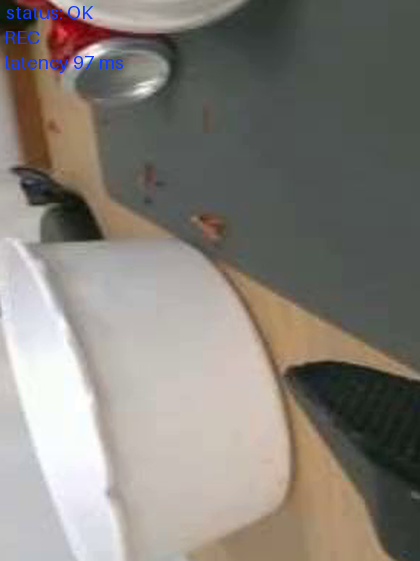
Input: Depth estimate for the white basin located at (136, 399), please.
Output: About 0.402 m.
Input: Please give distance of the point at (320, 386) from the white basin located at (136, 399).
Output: About 0.294 m.
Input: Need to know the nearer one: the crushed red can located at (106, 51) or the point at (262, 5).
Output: The point at (262, 5).
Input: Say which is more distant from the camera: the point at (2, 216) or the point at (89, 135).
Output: The point at (2, 216).
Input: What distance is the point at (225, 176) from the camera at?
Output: About 0.423 m.
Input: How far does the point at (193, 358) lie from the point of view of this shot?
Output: About 0.422 m.
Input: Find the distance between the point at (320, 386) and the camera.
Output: About 0.115 m.
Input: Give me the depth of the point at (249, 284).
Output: About 0.438 m.
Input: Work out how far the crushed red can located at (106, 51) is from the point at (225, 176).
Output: About 0.092 m.
